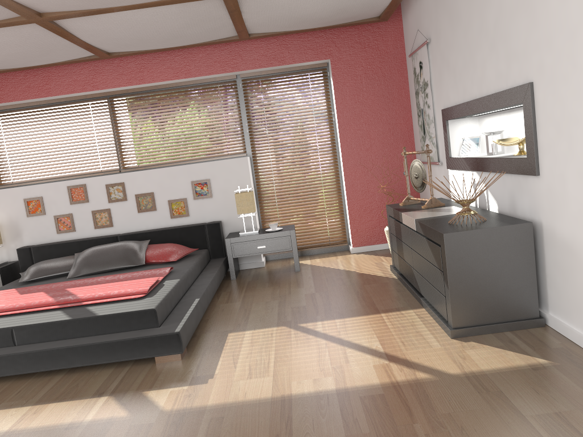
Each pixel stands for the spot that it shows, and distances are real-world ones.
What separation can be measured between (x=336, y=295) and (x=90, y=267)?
2283mm

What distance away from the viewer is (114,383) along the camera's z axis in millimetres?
2875

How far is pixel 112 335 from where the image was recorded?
3.16m

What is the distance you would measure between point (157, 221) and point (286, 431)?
12.1ft

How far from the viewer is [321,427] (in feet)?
7.01

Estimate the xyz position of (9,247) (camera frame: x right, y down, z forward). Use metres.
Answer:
(-3.05, 0.31, 5.46)

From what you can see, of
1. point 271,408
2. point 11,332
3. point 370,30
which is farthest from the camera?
point 370,30

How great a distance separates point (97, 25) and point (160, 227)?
2.19 m

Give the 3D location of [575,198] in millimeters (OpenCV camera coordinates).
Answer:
(1388, -99, 2464)

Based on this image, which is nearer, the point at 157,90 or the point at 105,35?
the point at 105,35

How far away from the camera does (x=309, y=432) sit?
6.90 ft

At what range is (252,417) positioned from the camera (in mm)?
2288

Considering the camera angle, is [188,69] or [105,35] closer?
[105,35]

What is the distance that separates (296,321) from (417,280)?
0.92 m

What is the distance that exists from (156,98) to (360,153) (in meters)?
2.32

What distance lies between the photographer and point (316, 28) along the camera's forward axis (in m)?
5.00

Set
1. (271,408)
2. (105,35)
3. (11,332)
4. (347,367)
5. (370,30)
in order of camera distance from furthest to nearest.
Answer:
(370,30)
(105,35)
(11,332)
(347,367)
(271,408)

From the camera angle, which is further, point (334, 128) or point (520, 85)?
point (334, 128)

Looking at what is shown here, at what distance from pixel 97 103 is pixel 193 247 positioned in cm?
193

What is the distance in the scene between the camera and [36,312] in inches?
138

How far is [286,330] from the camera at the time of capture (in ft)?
11.1

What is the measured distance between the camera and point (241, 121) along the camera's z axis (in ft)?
18.4

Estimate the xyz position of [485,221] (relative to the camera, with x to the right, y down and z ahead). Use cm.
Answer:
(116, 2, 303)
